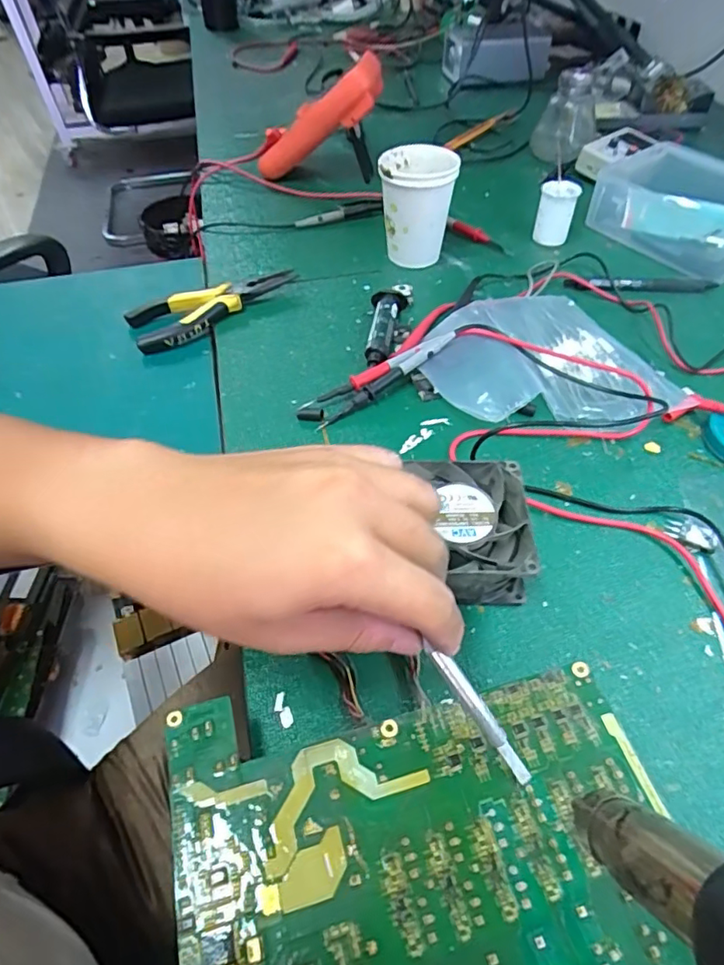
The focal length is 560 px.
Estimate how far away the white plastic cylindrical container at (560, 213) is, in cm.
56.9
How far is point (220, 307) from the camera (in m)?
0.497
